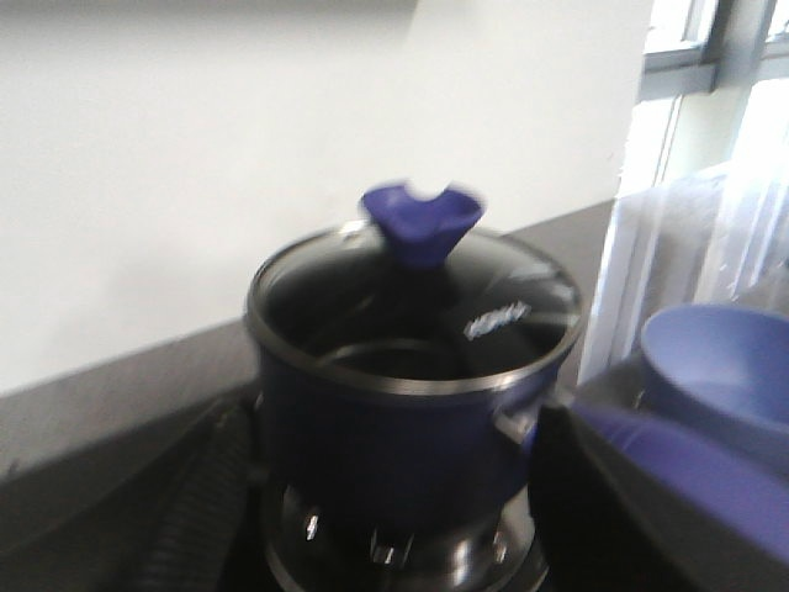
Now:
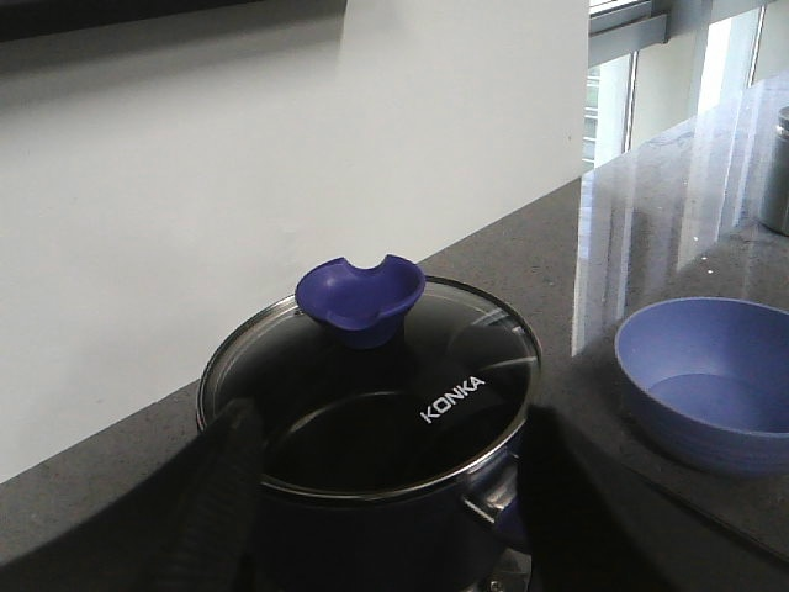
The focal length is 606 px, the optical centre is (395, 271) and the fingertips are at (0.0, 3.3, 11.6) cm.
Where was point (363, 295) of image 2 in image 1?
[423, 214]
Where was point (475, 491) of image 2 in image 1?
[504, 411]
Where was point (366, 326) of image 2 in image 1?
[427, 235]
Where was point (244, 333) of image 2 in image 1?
[295, 249]
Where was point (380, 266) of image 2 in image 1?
[438, 199]
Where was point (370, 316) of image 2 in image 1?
[431, 227]
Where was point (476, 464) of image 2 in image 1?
[512, 380]
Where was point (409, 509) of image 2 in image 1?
[439, 416]
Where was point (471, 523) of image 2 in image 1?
[494, 446]
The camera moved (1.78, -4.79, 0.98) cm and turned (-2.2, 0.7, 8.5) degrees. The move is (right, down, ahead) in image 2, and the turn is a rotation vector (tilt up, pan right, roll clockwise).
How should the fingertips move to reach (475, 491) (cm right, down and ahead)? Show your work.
Same point in image 1: (504, 411)
Lens distortion: small
Corrected for the turn = (504, 411) rotated by (2.2, -0.7, -8.5) degrees = (513, 370)
Parallax in y = 370 - 491 = -121 px
Pixels from centre = 370 - 271 = 99 px
Depth = (focal length * move down - pixels from centre * move ahead) / parallax = (606 * (-4.79) - 99 * 0.98) / (-121) = (-2902.74 - 97.02) / (-121) = -2999.76 / (-121) = 24.8 cm
Right of the camera = (x - centre x) * depth / focal length = (475 - 395) * 24.8 / 606 = 3.3 cm
Down from the camera = (y - centre y) * depth / focal length = (491 - 271) * 24.8 / 606 = 9.0 cm
Offset = (right, down, depth) - fingertips = (3.3, 9.0, 24.8) - (0.0, 3.3, 11.6) = (3.3, 5.7, 13.2) cm
Would closing now pinch that exact spot? no
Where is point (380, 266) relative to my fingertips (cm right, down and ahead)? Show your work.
Same point in image 1: (438, 199)
Lens distortion: small
Corrected for the turn = (438, 199) rotated by (2.2, -0.7, -8.5) degrees = (418, 170)
Parallax in y = 170 - 266 = -96 px
Pixels from centre = 170 - 271 = -101 px
Depth = (focal length * move down - pixels from centre * move ahead) / parallax = (606 * (-4.79) - (-101) * 0.98) / (-96) = (-2902.74 - (-98.98)) / (-96) = -2803.76 / (-96) = 29.2 cm
Right of the camera = (x - centre x) * depth / focal length = (380 - 395) * 29.2 / 606 = -0.7 cm
Down from the camera = (y - centre y) * depth / focal length = (266 - 271) * 29.2 / 606 = -0.2 cm
Offset = (right, down, depth) - fingertips = (-0.7, -0.2, 29.2) - (0.0, 3.3, 11.6) = (-0.7, -3.5, 17.6) cm
Would closing now pinch that exact spot? no
